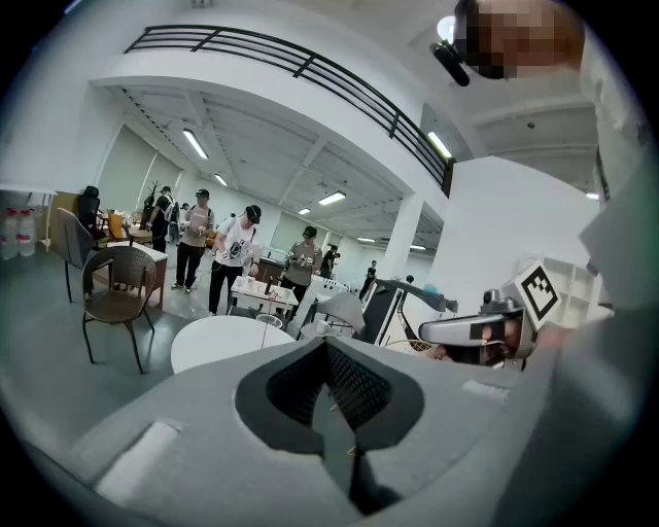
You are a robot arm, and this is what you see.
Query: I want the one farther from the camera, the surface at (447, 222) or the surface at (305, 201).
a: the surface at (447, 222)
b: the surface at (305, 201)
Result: b
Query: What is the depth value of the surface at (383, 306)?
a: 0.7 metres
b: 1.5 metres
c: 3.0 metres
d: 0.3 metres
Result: b
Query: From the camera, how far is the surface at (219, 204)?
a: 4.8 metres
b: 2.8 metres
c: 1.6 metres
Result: a
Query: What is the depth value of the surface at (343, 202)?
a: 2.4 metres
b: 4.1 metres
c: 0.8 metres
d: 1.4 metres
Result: b
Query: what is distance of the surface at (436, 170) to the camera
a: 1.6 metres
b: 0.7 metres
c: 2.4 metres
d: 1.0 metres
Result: c
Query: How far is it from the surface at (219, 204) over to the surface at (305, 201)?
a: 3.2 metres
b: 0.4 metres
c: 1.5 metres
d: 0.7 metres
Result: a
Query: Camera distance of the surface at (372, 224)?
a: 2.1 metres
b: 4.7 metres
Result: b
